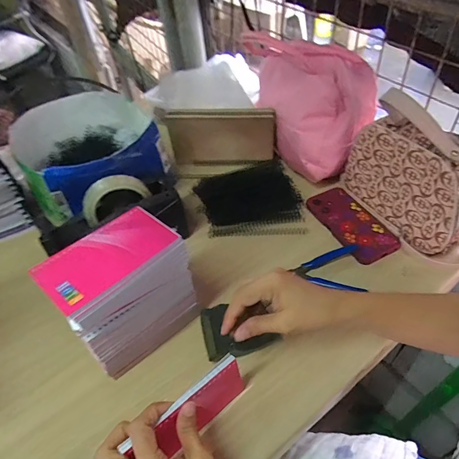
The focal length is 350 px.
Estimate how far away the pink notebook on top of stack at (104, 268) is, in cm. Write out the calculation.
Endpoints: (46, 295), (158, 220)
True size: about 13.9 cm
Apparent size = sqrt((158 - 46)^2 + (295 - 220)^2) = 135 px
Distance from the camera = focal length * true size / apparent size = 350 * 13.9 / 135 = 36.0 cm
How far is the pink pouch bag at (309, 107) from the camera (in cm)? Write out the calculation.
Endpoints: (312, 42), (312, 182)
True size: about 24.4 cm
Apparent size = 182 - 42 = 140 px
Distance from the camera = focal length * true size / apparent size = 350 * 24.4 / 140 = 61.0 cm
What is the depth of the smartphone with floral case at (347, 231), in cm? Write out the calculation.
Endpoints: (320, 193), (385, 257)
True size: about 15.3 cm
Apparent size = sqrt((385 - 320)^2 + (257 - 193)^2) = 91 px
Distance from the camera = focal length * true size / apparent size = 350 * 15.3 / 91 = 58.8 cm
